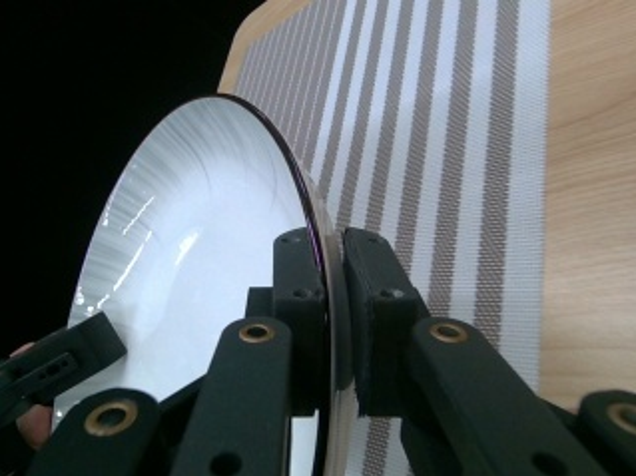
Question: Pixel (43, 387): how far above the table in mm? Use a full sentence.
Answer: Pixel (43, 387) is 120 mm above the table.

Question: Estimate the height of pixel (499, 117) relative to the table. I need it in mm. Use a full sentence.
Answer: Pixel (499, 117) is 0 mm above the table.

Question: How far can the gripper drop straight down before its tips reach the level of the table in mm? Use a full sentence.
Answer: To bring its tips level with the table, the hand must descend 100 mm.

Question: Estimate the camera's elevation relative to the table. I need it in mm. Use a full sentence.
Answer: The lens's height over the table is 177 mm.

